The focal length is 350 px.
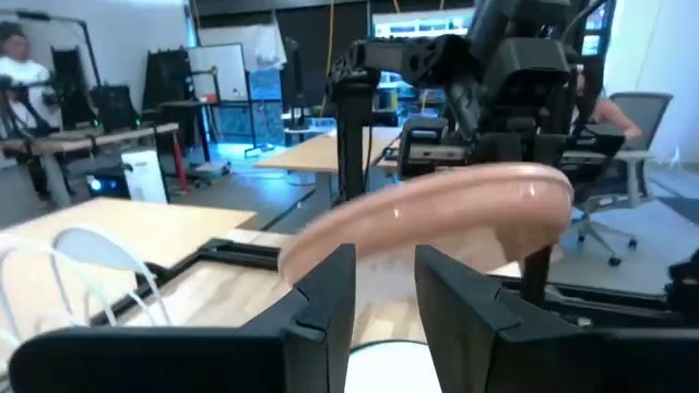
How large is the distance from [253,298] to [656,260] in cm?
281.5

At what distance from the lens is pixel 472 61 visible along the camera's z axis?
0.344 m

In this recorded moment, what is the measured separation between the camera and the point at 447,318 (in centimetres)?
7.8

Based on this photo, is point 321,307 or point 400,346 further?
point 400,346

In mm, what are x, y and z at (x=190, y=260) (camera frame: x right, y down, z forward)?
(-387, 144, 839)

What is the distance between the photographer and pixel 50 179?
3.039m

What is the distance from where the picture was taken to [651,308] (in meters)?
0.610

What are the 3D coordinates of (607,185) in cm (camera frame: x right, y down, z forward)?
(165.1, -9.6, 226.9)

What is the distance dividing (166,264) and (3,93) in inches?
132.63

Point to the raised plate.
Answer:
[437,218]

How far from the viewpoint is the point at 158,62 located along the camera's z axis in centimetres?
424.3

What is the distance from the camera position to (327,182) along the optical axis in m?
2.607

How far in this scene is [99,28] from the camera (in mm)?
3888

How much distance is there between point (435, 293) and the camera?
86mm

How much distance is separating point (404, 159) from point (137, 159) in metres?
1.718

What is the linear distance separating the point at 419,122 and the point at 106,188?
374.6cm

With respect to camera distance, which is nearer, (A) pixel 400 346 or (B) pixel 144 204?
(A) pixel 400 346

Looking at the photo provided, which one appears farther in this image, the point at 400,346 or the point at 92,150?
the point at 92,150
